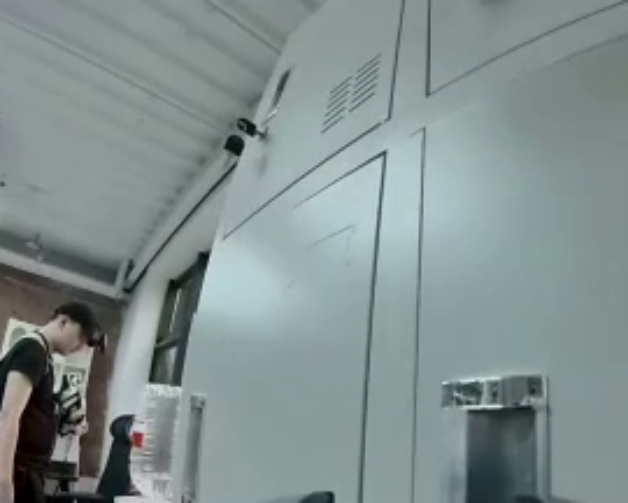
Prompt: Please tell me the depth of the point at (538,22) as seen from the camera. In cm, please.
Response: 15.7 centimeters or so.

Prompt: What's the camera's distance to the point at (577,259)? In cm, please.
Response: Its depth is about 9.6 centimeters.

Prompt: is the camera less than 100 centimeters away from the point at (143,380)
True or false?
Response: False

